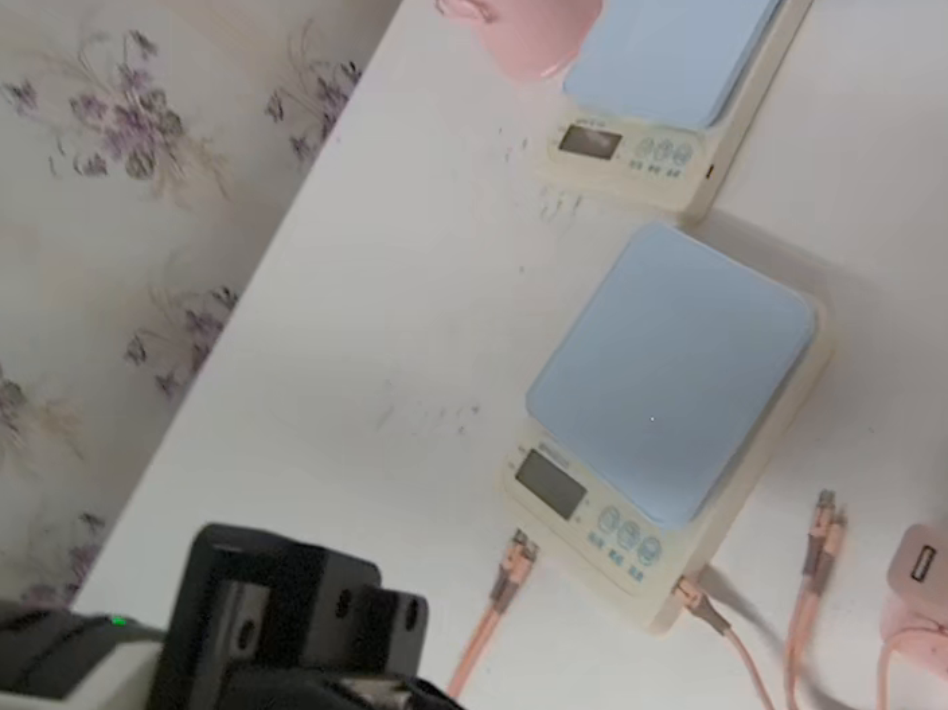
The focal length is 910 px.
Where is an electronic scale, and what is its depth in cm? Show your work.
Position in the image: (666, 394)
Opposite edges: (570, 558), (743, 267)
Span in pixels = √((743 − 570)² + (558 − 267)²) = 339 px
Real span ≈ 16.4 cm
Depth = focal length × real span / span in pixels = 910 × 16.4 / 339 = 44.0 cm
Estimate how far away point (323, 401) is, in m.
0.64
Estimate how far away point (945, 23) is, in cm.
50.0
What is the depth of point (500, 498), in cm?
50.1
